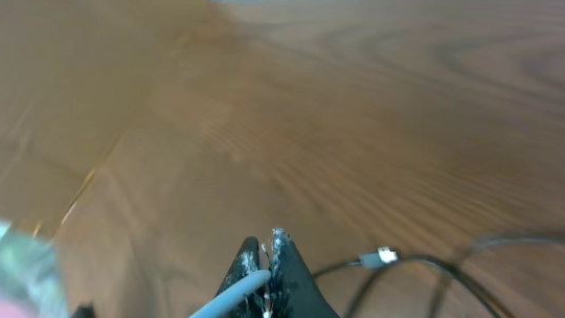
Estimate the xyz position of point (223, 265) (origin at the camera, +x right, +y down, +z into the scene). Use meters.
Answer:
(-0.084, 0.150, 0.479)

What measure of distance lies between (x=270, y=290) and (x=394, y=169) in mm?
349

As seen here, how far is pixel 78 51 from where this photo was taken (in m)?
0.77

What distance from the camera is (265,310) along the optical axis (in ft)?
0.21

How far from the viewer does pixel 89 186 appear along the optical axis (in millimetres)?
869

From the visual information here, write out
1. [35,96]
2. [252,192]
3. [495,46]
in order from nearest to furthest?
[495,46], [252,192], [35,96]

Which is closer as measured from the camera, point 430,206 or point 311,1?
point 430,206

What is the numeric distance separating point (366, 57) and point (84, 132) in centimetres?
72.9

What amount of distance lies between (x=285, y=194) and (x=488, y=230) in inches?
9.34

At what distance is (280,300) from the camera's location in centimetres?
6.4

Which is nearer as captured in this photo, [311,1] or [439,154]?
[439,154]

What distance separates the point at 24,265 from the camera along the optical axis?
864 millimetres

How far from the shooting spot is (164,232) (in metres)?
0.59

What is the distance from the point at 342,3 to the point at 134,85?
1.931ft

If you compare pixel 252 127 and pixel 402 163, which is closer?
pixel 402 163

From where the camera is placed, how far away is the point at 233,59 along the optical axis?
71.0cm

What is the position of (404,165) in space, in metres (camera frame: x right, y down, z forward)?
(0.135, 0.007, 0.388)

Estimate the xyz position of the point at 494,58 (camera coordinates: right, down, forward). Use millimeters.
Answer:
(230, -110, 380)

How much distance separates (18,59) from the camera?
701 millimetres

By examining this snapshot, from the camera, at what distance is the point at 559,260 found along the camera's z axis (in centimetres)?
28.2

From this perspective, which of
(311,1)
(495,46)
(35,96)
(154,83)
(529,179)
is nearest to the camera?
(529,179)

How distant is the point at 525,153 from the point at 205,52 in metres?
0.68

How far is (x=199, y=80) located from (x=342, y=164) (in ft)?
1.51
